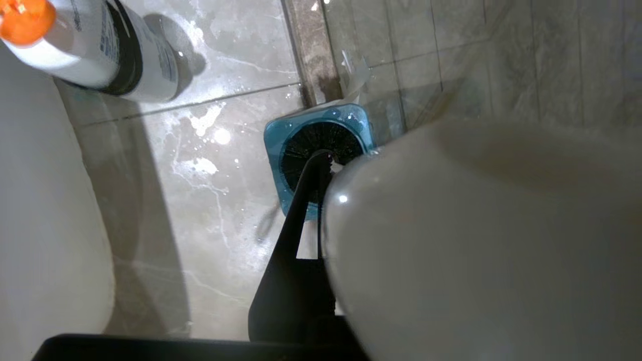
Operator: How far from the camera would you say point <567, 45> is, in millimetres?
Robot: ~514mm
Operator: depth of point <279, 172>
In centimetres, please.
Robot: ~31.2cm
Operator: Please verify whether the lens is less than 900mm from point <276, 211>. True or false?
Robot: true
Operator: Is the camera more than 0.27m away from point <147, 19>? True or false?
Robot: true
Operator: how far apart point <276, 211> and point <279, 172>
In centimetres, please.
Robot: ~19.5cm
